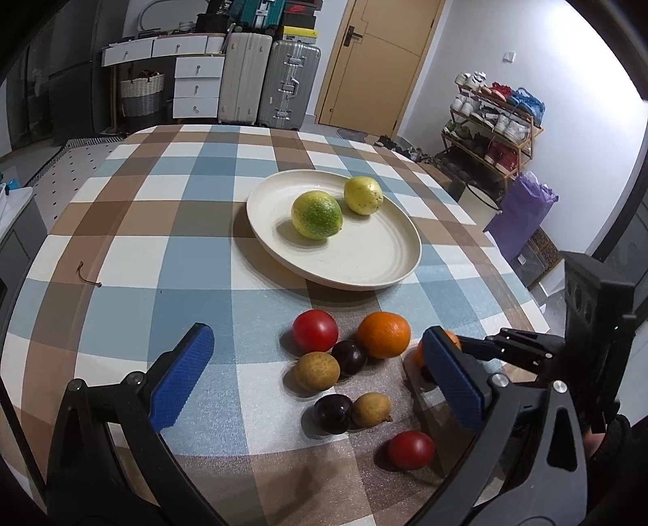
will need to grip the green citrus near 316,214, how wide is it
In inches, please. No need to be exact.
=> My estimate is 2 inches.
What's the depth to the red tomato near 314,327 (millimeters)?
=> 162 millimeters.
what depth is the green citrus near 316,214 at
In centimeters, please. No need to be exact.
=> Looks like 23 centimeters.
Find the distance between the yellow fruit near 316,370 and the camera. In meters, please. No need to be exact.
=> That's 0.14 meters.
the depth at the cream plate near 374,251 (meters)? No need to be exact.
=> About 0.28 meters.
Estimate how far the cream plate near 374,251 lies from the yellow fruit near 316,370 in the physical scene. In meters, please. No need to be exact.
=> About 0.17 meters apart.
